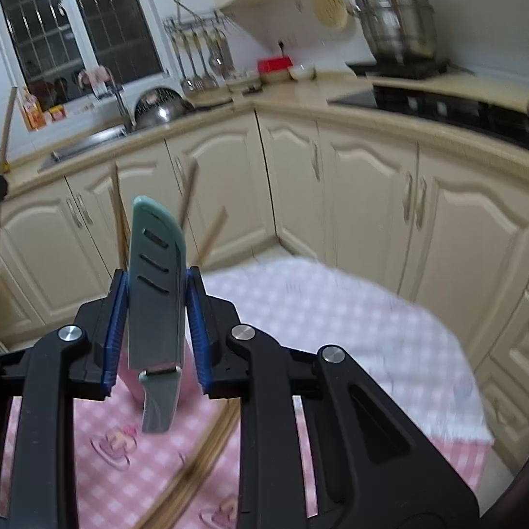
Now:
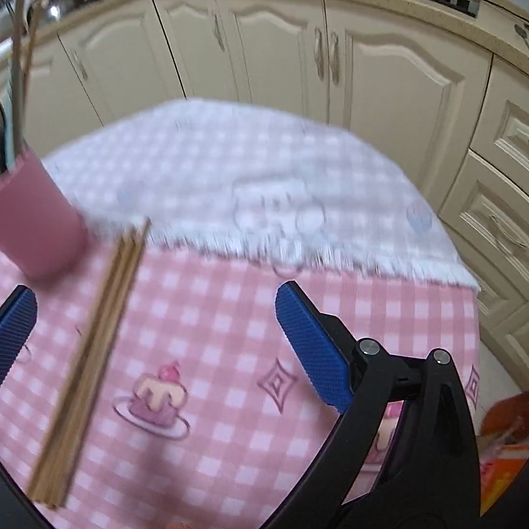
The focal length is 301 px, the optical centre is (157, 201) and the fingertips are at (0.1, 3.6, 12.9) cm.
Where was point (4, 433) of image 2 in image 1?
[86, 517]
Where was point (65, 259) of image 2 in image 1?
[176, 396]
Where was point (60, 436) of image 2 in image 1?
out of view
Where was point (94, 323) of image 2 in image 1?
[198, 454]
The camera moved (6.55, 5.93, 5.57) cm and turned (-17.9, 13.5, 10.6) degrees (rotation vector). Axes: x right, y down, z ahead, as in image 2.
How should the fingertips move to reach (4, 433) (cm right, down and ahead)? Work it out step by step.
Same point in image 1: (86, 517)
Lens distortion: too large to triangulate
Depth by eye ≈ 16.5 cm
Right of the camera ≈ -12.5 cm
Down from the camera ≈ 18.9 cm
From the fingertips = (right, down, depth) − fingertips = (-12.5, 18.9, 16.5) − (0.1, 3.6, 12.9) = (-12.6, 15.3, 3.6) cm
Between the fingers? no
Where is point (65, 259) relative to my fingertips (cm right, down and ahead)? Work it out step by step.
Same point in image 1: (176, 396)
Lens distortion: too large to triangulate
Depth by eye ≈ 25.8 cm
Right of the camera ≈ -8.2 cm
Down from the camera ≈ 5.3 cm
From the fingertips = (right, down, depth) − fingertips = (-8.2, 5.3, 25.8) − (0.1, 3.6, 12.9) = (-8.3, 1.7, 12.9) cm
Between the fingers? no
